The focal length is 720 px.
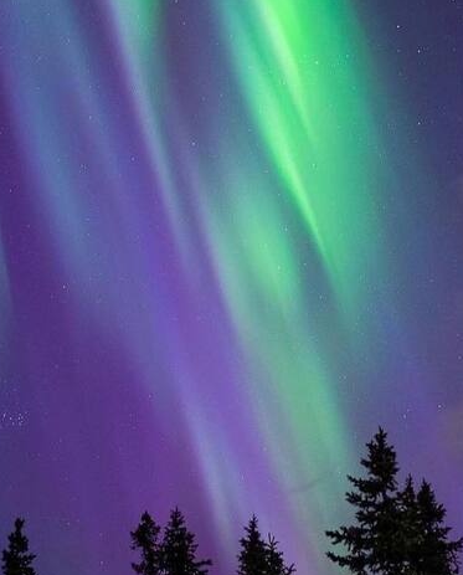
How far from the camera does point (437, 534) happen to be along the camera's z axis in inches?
891

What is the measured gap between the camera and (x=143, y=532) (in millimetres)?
36670

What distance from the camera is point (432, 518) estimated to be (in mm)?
23402

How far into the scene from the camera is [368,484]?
21741 millimetres

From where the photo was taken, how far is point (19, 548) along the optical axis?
27.5 metres

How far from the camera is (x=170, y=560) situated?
36.0 meters

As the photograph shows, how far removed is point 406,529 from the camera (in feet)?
67.8
